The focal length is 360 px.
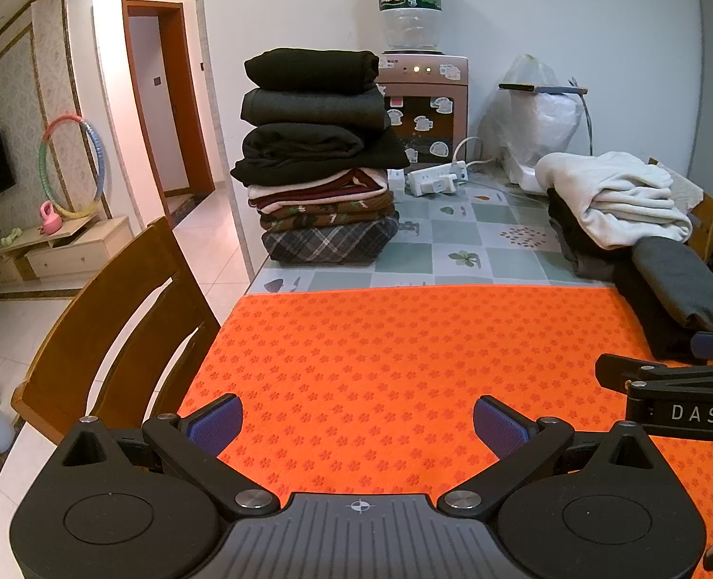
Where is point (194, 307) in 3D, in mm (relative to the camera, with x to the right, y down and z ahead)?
(-300, 30, 613)

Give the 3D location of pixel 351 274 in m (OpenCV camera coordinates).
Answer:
(-0.008, -0.024, 0.568)

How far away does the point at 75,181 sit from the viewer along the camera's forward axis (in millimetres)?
2090

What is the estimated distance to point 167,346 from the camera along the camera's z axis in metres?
0.546

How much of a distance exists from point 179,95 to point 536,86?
3296 mm

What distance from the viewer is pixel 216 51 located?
93.9 centimetres

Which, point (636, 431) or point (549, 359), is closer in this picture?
point (636, 431)

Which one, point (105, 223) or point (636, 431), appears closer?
point (636, 431)

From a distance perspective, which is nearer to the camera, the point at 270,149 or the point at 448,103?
the point at 270,149

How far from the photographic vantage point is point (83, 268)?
7.020ft

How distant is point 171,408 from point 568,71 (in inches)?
54.64

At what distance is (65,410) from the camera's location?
0.293m

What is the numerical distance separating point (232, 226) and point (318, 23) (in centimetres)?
189.1

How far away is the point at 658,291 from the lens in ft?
1.180

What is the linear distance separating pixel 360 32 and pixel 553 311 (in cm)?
96.7

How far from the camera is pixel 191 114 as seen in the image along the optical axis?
9.334ft

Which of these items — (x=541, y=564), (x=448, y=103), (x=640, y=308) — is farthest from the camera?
(x=448, y=103)

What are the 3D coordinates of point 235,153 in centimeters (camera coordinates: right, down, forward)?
(-43.1, -49.3, 116.1)

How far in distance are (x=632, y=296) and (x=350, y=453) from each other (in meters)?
0.481

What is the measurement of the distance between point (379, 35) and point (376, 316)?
913mm

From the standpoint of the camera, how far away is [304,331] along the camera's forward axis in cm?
46.4

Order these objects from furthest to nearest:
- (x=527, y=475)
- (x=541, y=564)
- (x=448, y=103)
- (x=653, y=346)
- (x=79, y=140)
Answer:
1. (x=79, y=140)
2. (x=448, y=103)
3. (x=653, y=346)
4. (x=527, y=475)
5. (x=541, y=564)

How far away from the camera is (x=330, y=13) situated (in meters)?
0.855
